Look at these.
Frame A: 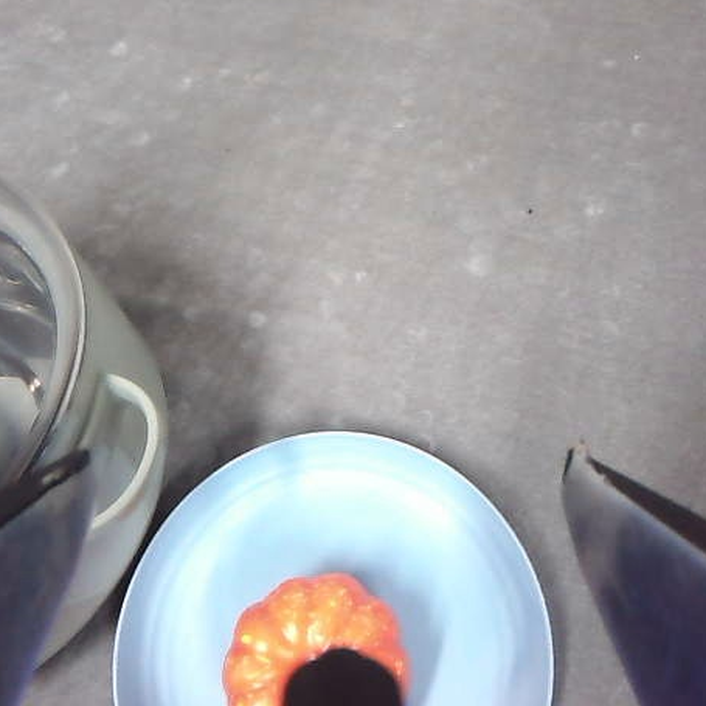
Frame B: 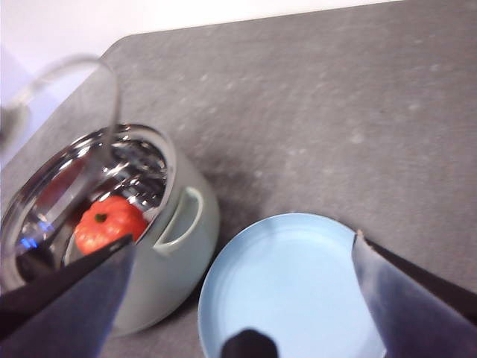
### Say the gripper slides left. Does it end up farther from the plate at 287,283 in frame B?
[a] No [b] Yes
[b]

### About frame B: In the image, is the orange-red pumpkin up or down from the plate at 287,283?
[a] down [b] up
[b]

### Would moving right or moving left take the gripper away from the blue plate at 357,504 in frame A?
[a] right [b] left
[b]

